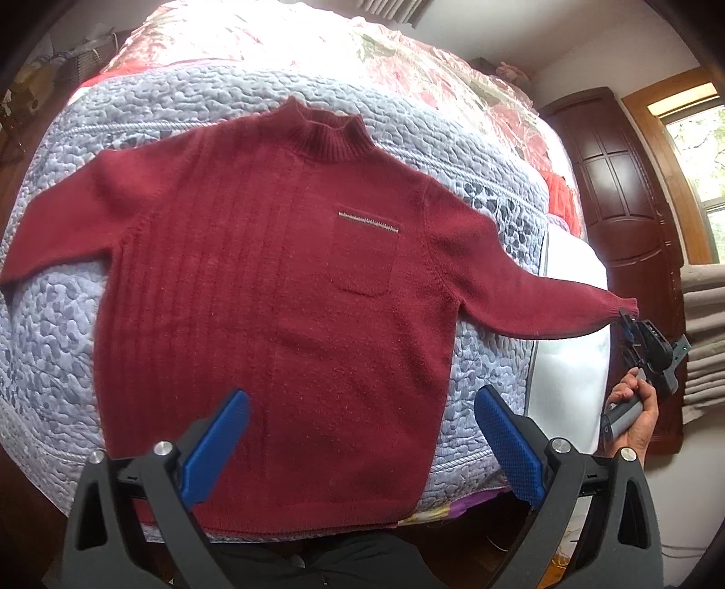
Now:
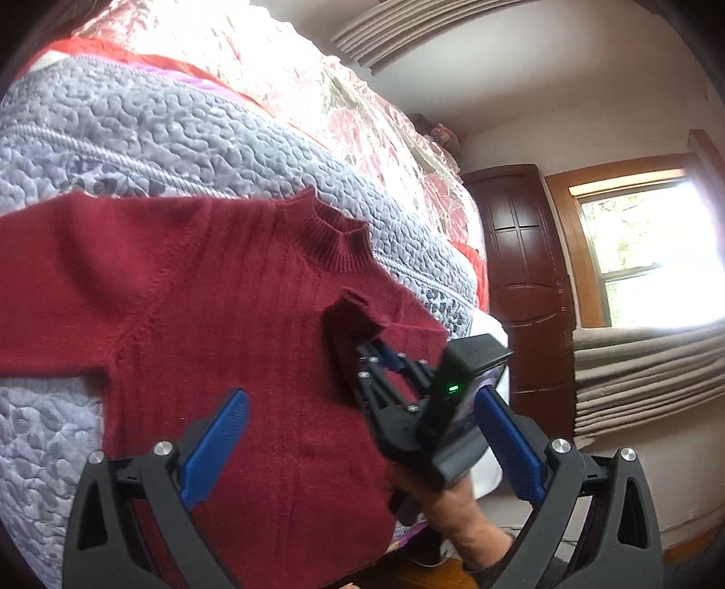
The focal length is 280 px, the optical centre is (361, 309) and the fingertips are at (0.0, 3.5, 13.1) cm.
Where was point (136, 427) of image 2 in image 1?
[126, 293]
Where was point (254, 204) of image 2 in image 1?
[239, 121]
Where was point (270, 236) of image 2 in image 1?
[257, 142]
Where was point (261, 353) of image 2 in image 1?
[244, 235]
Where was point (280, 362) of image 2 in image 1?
[262, 243]
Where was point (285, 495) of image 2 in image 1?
[255, 387]
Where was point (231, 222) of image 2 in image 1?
[218, 138]
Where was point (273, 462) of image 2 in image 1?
[243, 344]
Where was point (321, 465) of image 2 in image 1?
[305, 362]
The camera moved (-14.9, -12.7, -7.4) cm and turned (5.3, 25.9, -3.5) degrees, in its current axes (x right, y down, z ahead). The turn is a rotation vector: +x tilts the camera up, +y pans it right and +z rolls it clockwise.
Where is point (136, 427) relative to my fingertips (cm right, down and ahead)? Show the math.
In image 1: (126, 293)
Lens distortion: too large to triangulate
Estimated depth ≈ 17.2 cm
Right of the camera ≈ -20.2 cm
Down from the camera ≈ 10.6 cm
Offset = (right, down, depth) - fingertips = (-20.2, 10.6, 17.2) - (0.0, 3.5, 13.1) = (-20.2, 7.1, 4.1) cm
If I closed now, would that point be between the fingertips? no
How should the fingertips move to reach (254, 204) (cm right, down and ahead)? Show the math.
In image 1: (239, 121)
Lens distortion: too large to triangulate
Estimated depth ≈ 29.4 cm
Right of the camera ≈ -12.5 cm
Down from the camera ≈ -12.3 cm
Offset = (right, down, depth) - fingertips = (-12.5, -12.3, 29.4) - (0.0, 3.5, 13.1) = (-12.5, -15.8, 16.3) cm
If I closed now, would that point be between the fingertips? no
